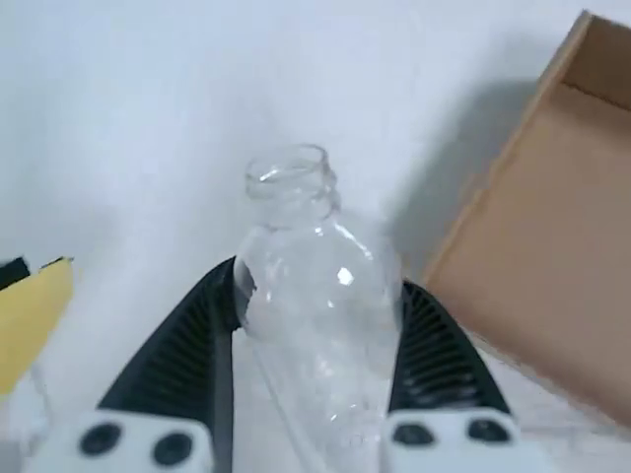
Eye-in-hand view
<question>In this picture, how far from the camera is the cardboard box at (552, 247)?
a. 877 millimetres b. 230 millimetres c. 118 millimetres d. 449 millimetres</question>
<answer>b.</answer>
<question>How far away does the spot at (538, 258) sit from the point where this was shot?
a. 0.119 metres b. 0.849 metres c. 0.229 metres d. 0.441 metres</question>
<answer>c.</answer>
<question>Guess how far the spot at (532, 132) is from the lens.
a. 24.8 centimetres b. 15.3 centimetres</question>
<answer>a.</answer>
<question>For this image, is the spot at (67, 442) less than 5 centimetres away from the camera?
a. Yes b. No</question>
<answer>b.</answer>
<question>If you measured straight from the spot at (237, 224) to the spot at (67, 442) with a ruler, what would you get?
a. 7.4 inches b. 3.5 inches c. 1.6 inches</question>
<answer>a.</answer>
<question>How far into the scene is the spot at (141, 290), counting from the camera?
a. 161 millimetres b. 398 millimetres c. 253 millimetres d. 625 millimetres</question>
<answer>c.</answer>
